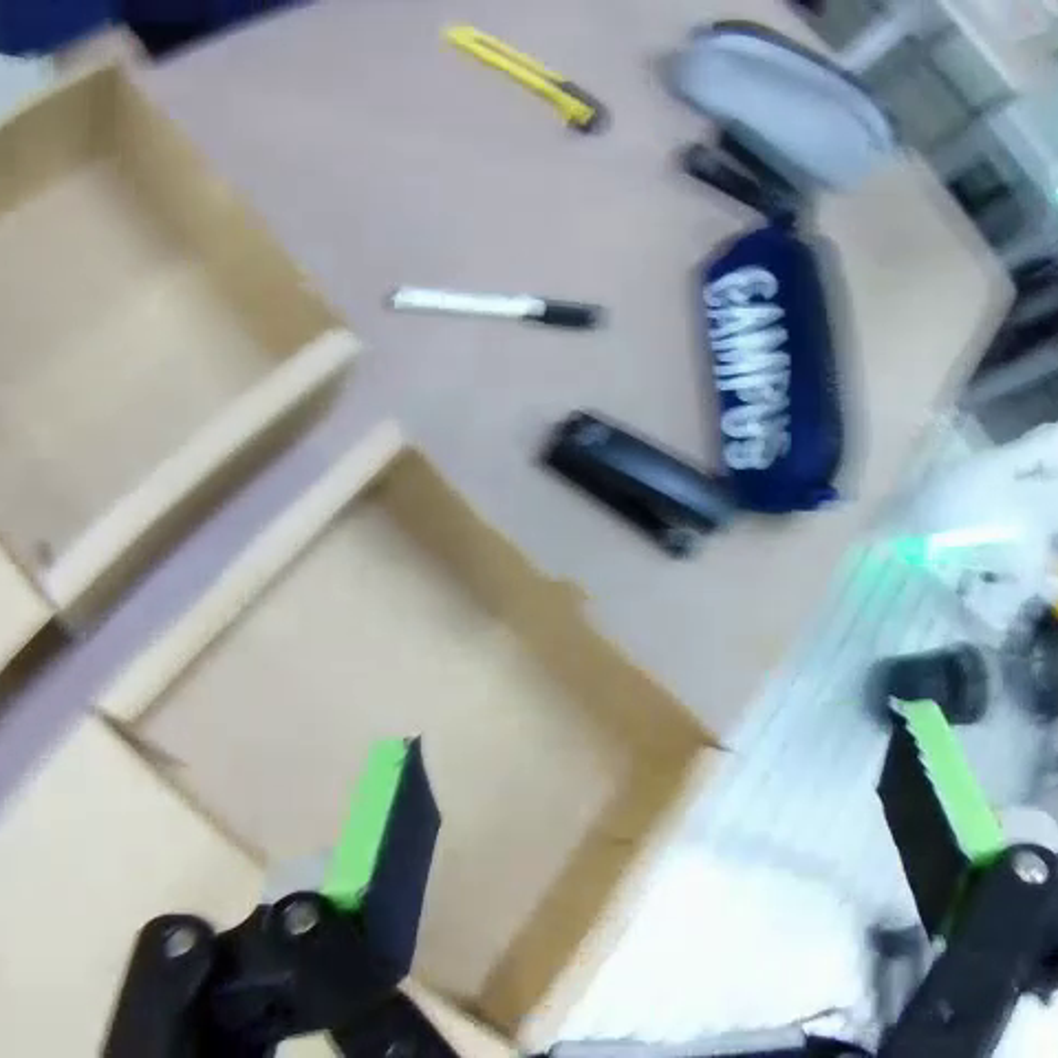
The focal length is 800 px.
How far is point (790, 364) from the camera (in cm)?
54.7
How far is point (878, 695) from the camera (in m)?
0.802
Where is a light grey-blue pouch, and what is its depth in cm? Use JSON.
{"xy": [781, 100], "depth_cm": 64.9}
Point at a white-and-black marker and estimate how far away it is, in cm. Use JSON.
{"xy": [494, 309], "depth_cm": 49.7}
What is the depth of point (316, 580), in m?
0.401
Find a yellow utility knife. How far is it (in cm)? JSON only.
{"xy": [527, 73], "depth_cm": 56.4}
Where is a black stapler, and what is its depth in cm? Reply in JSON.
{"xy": [627, 481], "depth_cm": 47.5}
